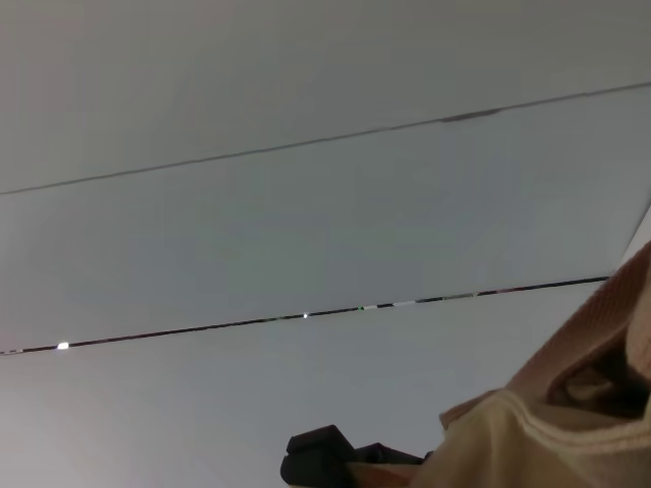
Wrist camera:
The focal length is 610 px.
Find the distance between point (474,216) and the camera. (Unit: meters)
0.674 meters

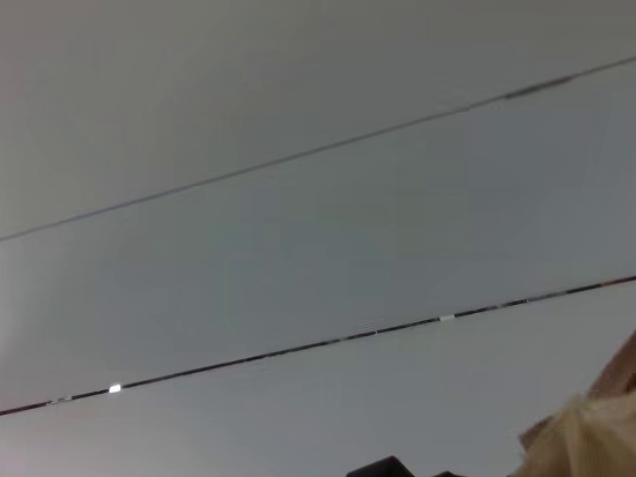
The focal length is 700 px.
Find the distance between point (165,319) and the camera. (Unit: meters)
0.810 meters

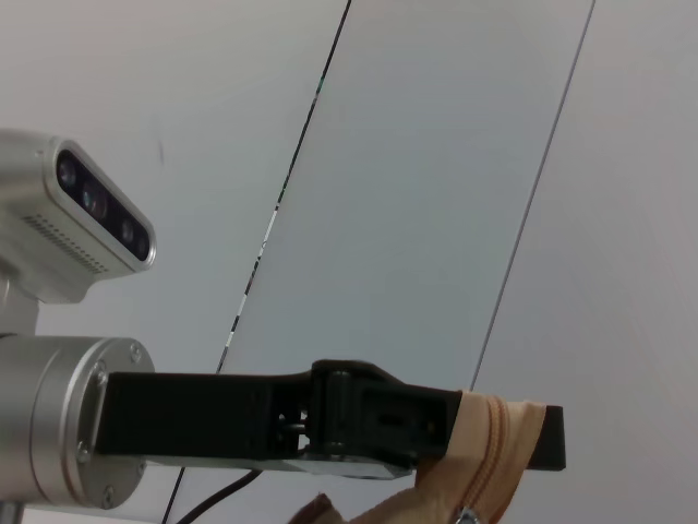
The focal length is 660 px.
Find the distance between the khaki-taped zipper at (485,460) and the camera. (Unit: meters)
0.230 meters

